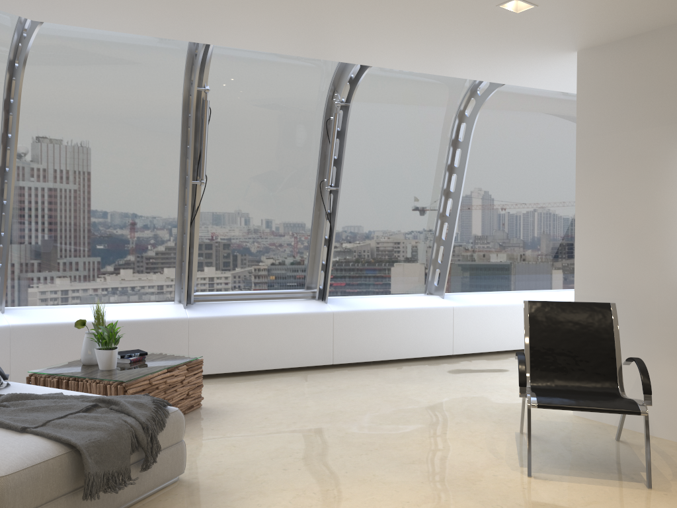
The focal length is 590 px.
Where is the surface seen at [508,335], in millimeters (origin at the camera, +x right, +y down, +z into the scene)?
(2113, 1005, 7278)

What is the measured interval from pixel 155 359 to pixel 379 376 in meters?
2.34

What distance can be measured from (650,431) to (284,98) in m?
4.37

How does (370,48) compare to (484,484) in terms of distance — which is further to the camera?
(370,48)

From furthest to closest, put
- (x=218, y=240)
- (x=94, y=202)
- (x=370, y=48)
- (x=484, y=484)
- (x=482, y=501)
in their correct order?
(x=218, y=240) > (x=94, y=202) > (x=370, y=48) > (x=484, y=484) > (x=482, y=501)

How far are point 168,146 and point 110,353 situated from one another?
2277 millimetres

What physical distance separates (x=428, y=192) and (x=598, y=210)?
2.66 metres

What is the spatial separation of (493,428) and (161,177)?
3830 millimetres

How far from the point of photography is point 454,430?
4.30 meters

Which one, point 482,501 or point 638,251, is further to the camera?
point 638,251

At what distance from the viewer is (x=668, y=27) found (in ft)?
13.5

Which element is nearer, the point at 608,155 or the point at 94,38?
the point at 608,155

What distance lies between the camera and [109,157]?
556cm

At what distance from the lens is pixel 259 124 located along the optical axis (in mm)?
5990

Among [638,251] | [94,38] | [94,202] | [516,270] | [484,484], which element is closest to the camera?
[484,484]

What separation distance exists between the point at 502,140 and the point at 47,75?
4.98 metres

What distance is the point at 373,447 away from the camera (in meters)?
3.93

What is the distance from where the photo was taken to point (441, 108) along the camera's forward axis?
261 inches

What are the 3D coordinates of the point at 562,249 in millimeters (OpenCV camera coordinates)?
(3070, -68, 8043)

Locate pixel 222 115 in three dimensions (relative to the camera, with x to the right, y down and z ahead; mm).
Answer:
(-1153, -1377, 5828)

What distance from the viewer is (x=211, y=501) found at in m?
3.10

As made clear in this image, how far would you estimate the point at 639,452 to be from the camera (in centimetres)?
386

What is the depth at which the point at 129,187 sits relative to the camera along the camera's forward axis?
5.71m
